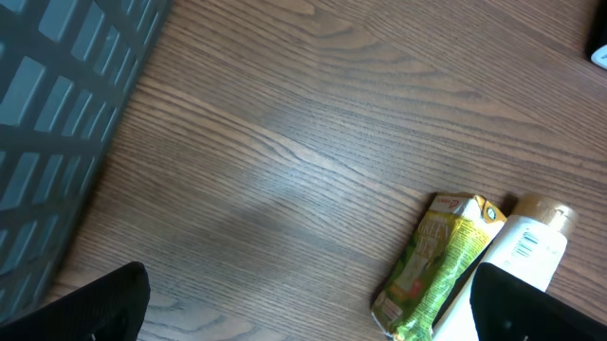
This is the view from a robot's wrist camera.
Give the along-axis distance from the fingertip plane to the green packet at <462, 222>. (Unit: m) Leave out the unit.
0.130
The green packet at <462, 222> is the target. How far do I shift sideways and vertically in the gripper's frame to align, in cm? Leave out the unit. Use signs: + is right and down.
[12.5, 7.1]
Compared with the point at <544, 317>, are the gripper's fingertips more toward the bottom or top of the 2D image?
top
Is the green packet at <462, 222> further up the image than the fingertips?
yes
